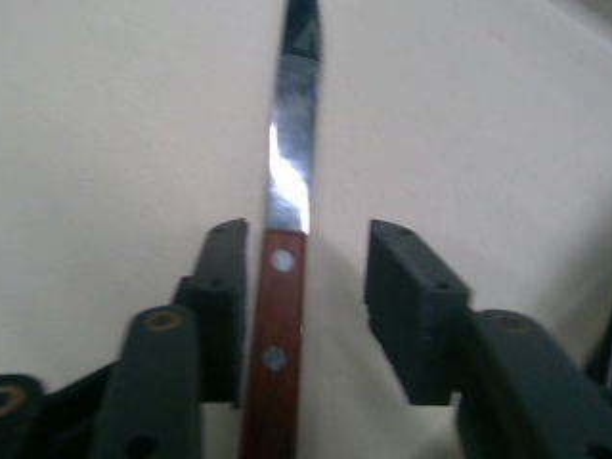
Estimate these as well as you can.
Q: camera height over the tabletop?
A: The camera is 13 cm above the tabletop.
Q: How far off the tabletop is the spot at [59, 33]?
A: Measured up from the tabletop, the spot at [59, 33] is at 0 cm.
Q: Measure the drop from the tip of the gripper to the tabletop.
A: The tool tip's height over the tabletop is 2 cm.
